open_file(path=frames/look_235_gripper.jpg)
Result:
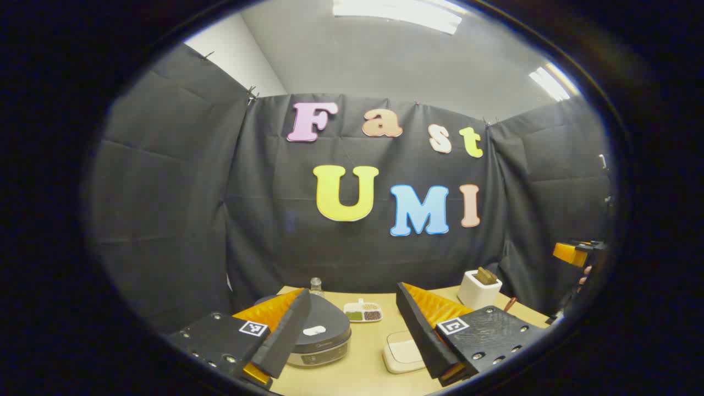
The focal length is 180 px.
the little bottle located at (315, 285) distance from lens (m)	0.594
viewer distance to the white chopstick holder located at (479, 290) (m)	0.512
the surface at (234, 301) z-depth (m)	0.749
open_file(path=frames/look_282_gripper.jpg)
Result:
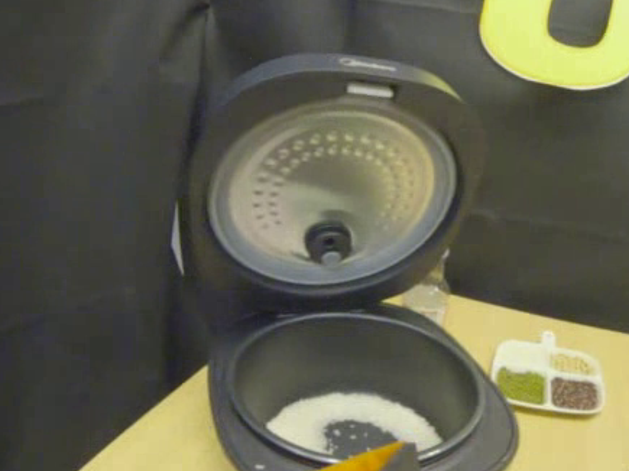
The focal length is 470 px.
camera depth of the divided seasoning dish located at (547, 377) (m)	0.576
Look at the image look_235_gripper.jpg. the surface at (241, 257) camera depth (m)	0.809
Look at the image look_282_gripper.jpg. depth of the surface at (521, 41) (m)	0.671
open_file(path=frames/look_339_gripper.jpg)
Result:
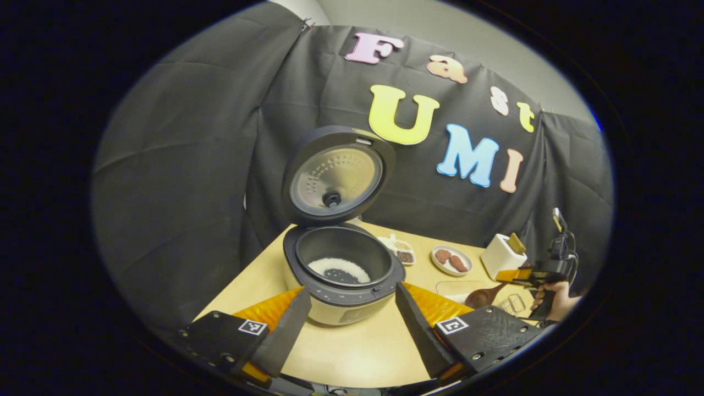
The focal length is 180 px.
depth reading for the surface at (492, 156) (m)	0.736
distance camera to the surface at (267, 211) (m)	0.876
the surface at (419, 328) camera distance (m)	0.070
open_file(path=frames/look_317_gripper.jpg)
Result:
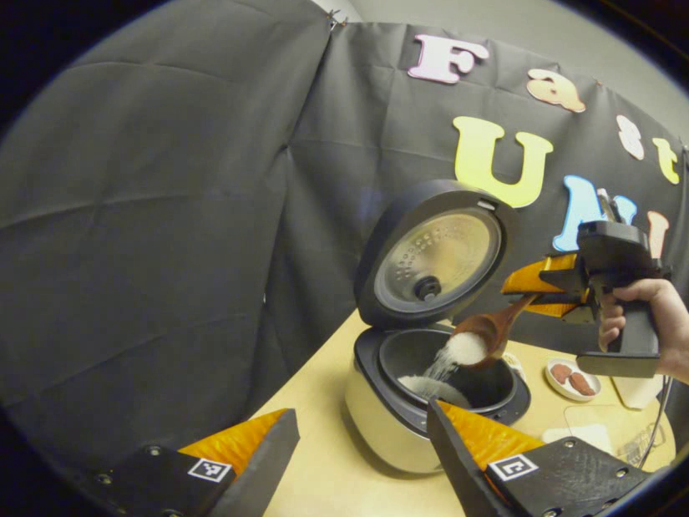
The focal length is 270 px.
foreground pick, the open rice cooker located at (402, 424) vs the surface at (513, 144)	open rice cooker located at (402, 424)
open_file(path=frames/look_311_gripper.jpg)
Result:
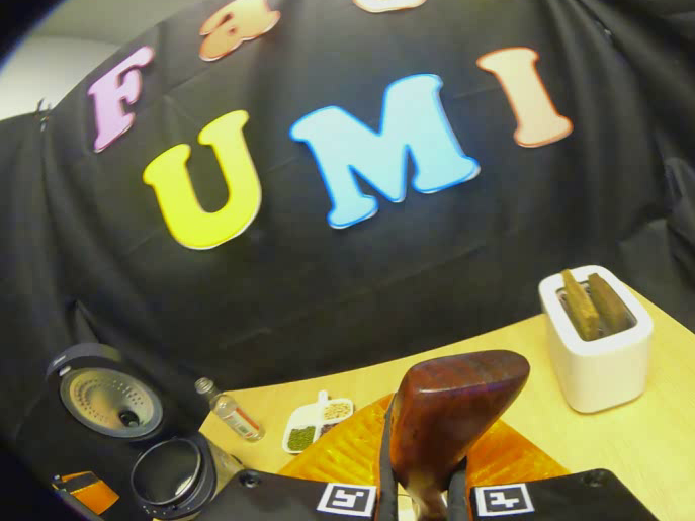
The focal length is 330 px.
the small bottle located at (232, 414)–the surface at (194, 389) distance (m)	0.531
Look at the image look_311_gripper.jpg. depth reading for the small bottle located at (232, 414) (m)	0.584
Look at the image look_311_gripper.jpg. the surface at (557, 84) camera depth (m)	0.618
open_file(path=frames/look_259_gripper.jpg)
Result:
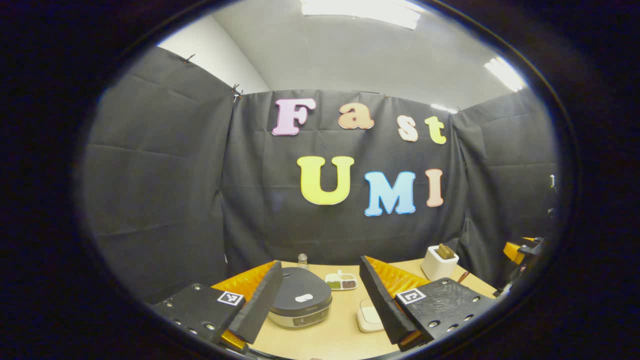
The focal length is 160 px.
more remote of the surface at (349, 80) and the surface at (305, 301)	surface at (349, 80)
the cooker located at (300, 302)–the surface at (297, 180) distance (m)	0.775
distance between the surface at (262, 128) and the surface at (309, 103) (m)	0.391
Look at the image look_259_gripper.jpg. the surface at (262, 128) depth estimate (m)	1.000
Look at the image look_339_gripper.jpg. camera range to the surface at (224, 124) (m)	0.521
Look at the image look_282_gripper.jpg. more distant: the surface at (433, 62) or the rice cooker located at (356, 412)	surface at (433, 62)
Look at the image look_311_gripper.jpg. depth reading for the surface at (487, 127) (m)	0.665
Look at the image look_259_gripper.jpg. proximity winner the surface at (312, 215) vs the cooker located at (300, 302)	cooker located at (300, 302)
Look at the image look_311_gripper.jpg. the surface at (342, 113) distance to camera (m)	0.686
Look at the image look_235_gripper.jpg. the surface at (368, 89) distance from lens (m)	2.560
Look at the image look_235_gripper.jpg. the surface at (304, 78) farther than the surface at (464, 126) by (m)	1.490
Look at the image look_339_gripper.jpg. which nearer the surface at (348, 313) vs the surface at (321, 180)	surface at (348, 313)
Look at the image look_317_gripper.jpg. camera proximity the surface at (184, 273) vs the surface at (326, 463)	surface at (326, 463)
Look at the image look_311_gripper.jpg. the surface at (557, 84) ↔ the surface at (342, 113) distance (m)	0.591
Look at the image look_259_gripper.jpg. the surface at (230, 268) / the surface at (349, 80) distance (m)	3.635
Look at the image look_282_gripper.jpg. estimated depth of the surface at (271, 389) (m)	0.428
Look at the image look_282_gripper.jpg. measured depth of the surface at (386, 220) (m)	0.431
